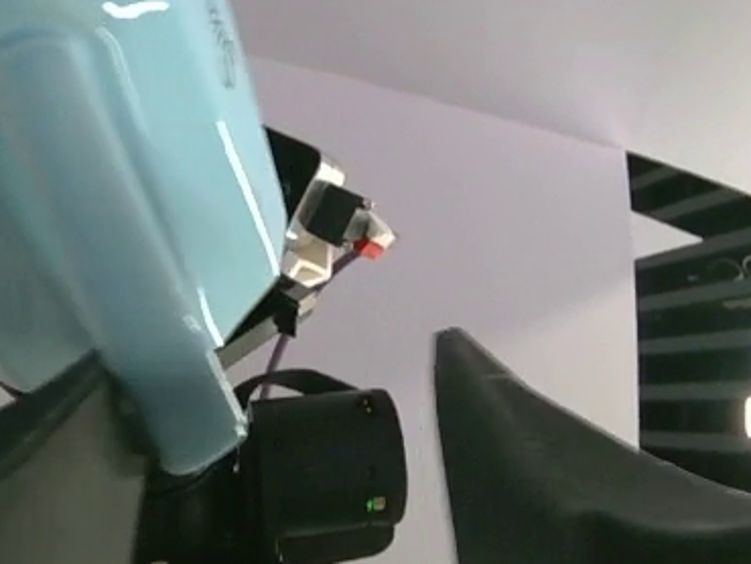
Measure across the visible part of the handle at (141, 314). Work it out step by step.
Physical size ≈ 7.7 cm
Opposite edges: (32, 36), (201, 467)
Size in the image = √((201 - 32)² + (467 - 36)²) = 463 px
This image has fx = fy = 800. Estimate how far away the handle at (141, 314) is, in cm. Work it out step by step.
Depth = focal length × physical size / size in the image = 800 × 7.7 / 463 = 13.3 cm
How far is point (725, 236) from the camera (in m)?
2.405
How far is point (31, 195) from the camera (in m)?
0.129
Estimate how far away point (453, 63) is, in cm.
93.9
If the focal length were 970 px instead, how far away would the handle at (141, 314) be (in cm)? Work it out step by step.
Depth = focal length × physical size / size in the image = 970 × 7.7 / 463 = 16.1 cm
